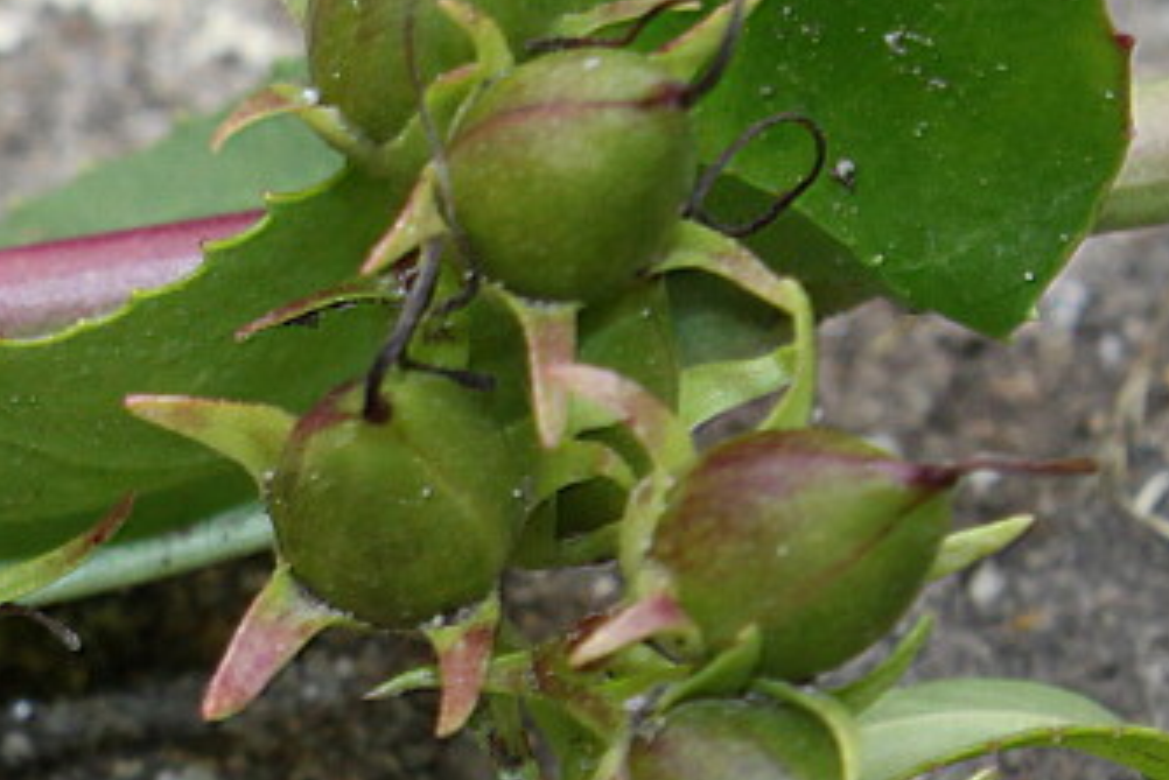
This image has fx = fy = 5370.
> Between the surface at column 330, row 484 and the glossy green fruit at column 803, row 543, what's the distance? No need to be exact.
19 millimeters
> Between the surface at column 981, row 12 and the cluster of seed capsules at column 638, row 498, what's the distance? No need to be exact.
40 millimeters
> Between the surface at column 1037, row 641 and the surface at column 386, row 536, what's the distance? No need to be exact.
69 millimeters
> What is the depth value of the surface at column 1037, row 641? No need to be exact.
265 millimeters
